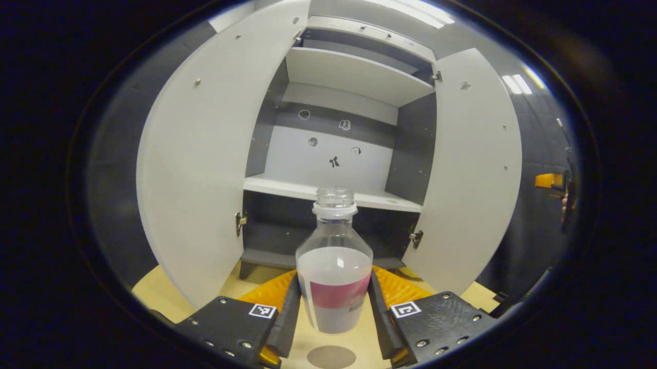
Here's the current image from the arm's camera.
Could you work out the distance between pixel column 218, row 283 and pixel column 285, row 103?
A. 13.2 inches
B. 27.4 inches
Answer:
B.
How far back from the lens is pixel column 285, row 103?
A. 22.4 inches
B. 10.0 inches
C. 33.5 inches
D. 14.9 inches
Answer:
A.
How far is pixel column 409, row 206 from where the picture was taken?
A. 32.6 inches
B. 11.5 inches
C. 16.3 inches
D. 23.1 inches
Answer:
C.
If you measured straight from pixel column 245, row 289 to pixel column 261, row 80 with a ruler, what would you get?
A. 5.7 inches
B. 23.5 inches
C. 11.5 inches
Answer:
B.
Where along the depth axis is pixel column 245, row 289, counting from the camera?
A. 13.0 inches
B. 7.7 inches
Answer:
A.
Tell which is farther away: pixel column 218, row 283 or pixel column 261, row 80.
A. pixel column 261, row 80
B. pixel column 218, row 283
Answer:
A.
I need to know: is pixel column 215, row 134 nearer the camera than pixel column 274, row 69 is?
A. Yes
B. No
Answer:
A.
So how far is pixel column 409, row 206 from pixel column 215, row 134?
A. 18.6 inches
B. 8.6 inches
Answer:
A.
